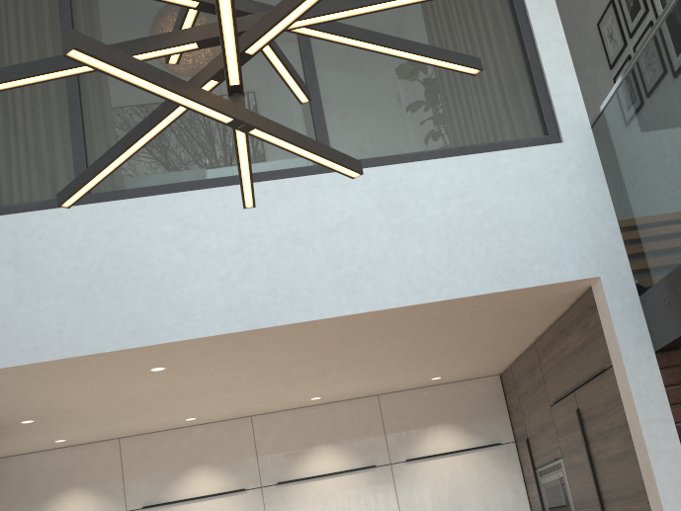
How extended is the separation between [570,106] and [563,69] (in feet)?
0.68

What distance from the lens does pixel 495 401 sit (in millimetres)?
5921

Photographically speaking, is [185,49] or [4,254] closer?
[185,49]

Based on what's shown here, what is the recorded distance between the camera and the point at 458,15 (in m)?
4.55

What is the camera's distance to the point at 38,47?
4351 mm

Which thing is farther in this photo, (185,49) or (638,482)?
(638,482)

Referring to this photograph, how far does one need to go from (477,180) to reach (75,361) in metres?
2.01

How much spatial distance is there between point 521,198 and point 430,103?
67 cm

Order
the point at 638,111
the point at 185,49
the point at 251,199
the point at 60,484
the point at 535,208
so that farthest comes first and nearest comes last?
the point at 60,484 → the point at 535,208 → the point at 638,111 → the point at 251,199 → the point at 185,49

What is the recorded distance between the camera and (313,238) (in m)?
4.03

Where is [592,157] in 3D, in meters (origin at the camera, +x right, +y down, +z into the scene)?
(1.23, -0.48, 4.25)

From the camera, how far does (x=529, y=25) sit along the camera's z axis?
4526 millimetres

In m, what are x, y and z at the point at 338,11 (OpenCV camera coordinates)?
(0.00, -0.37, 1.35)

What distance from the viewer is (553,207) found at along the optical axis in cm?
415

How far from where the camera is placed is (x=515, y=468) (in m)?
5.77

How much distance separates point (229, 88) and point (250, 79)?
312cm

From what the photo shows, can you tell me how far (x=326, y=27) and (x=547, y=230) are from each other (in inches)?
111

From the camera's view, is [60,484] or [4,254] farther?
[60,484]

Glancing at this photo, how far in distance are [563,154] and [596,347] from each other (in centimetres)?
95

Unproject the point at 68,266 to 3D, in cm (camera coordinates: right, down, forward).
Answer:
(-120, 5, 393)

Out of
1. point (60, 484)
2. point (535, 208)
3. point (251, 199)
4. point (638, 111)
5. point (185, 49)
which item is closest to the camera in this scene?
point (185, 49)

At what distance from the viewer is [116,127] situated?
4.23 meters

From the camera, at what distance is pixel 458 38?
14.8 feet
